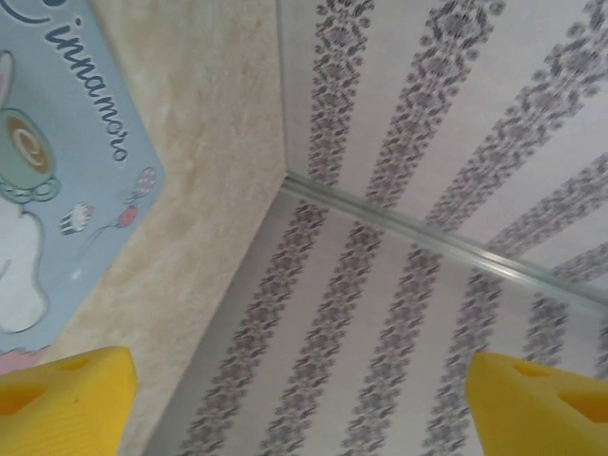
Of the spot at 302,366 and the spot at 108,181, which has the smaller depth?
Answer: The spot at 108,181.
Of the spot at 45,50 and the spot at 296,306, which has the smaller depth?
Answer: The spot at 45,50.
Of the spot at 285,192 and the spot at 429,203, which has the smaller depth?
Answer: The spot at 429,203.
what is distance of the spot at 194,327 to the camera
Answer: 23.8 in.
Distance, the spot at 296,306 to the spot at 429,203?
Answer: 13.2 in.
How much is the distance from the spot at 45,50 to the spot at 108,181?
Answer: 2.4 in.
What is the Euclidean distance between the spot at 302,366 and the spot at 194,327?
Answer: 9.4 in.
